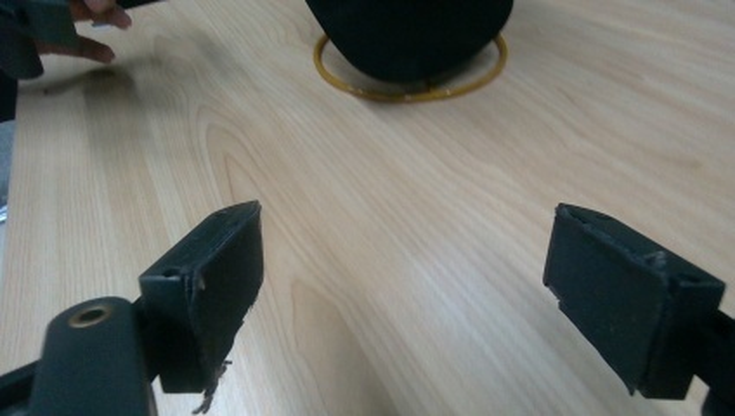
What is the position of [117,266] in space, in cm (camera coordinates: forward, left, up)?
(18.6, 12.4, -2.8)

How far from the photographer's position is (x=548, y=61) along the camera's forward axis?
11.52 inches

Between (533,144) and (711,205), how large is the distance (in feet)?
0.300

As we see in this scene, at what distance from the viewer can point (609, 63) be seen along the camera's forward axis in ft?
0.939

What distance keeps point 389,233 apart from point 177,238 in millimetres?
110

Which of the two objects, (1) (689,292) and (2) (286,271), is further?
(2) (286,271)

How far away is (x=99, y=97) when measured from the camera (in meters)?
0.292

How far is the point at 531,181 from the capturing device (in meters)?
0.209

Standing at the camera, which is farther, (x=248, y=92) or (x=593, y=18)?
(x=593, y=18)

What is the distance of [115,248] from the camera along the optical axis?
19.3cm

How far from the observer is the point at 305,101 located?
273 millimetres

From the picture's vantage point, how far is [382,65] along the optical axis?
233 millimetres

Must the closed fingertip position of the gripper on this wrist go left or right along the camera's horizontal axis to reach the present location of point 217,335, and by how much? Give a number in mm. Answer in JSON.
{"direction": "left", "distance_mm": 38}

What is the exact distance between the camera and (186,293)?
6.4 cm

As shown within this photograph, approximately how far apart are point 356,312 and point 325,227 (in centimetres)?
5.0

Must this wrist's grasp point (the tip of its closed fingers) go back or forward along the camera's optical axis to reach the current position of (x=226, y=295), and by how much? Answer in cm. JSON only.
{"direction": "back", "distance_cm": 3.6}

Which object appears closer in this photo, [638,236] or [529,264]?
[638,236]

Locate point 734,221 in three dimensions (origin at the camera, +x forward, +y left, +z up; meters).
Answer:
(0.183, -0.180, -0.006)

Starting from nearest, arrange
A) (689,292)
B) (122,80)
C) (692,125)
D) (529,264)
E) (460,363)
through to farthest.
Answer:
(689,292), (460,363), (529,264), (692,125), (122,80)

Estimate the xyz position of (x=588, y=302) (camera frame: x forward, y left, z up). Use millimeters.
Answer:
(82, -49, -21)

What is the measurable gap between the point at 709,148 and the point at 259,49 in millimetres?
334

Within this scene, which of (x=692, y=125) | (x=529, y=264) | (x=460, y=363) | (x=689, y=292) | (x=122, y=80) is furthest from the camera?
(x=122, y=80)

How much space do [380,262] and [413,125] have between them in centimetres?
10.8

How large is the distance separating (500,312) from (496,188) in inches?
2.93

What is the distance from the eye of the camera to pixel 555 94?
263 millimetres

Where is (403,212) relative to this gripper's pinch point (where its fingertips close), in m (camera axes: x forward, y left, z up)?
(0.086, -0.011, 0.006)

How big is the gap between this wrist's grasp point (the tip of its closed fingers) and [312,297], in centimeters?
7.3
